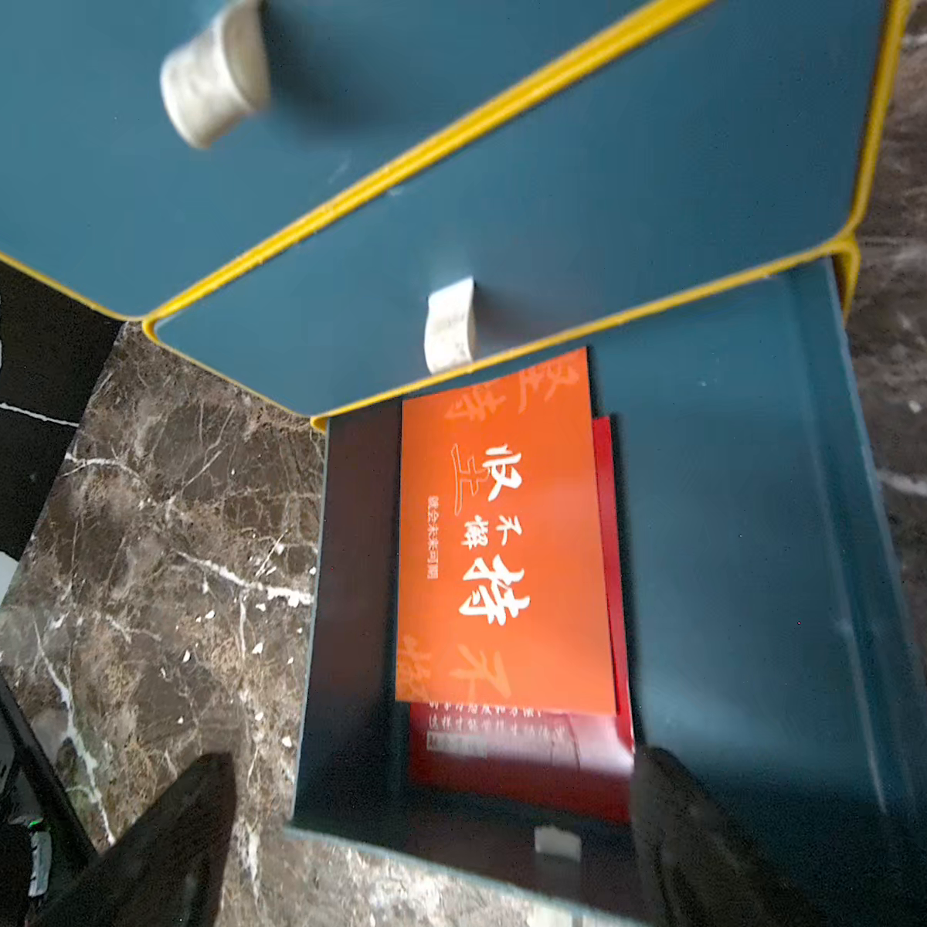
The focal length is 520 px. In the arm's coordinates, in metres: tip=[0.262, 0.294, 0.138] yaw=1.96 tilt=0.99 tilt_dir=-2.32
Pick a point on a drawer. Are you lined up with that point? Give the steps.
Drawer: at (687, 171)
Spot straight below the gripper: (609, 743)
Error right in the image ≈ 0.061 m
Error up in the image ≈ 0.109 m
Image right, in the arm's axes = (cos(yaw), sin(yaw)) = (cos(1.96), sin(1.96)) = (-0.379, 0.925)
Image up, in the arm's axes = (-sin(yaw), cos(yaw)) = (-0.925, -0.379)
Move = error right × image right + error up × image up = 0.061 × (-0.379, 0.925) + 0.109 × (-0.925, -0.379) = (-0.124, 0.015) m
New position = tip + move = (0.262, 0.294) + (-0.124, 0.015) = (0.138, 0.309) m
Distance to move = √((-0.124)² + 0.015²) = 0.125 m
Lined up (within 0.02 m)? 0.125 ≥ 0.02, so no
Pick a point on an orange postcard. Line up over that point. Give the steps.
Orange postcard: at (501, 606)
Spot straight below the gripper: (609, 743)
Error right in the image ≈ -0.039 m
Error up in the image ≈ 0.048 m
Image right, in the arm's axes = (cos(yaw), sin(yaw)) = (cos(1.96), sin(1.96)) = (-0.379, 0.925)
Image up, in the arm's axes = (-sin(yaw), cos(yaw)) = (-0.925, -0.379)
Move = error right × image right + error up × image up = -0.039 × (-0.379, 0.925) + 0.048 × (-0.925, -0.379) = (-0.030, -0.054) m
New position = tip + move = (0.262, 0.294) + (-0.030, -0.054) = (0.232, 0.240) m
Distance to move = √((-0.030)² + (-0.054)²) = 0.062 m
Lined up to begin with (within 0.02 m)? 0.062 ≥ 0.02, so no
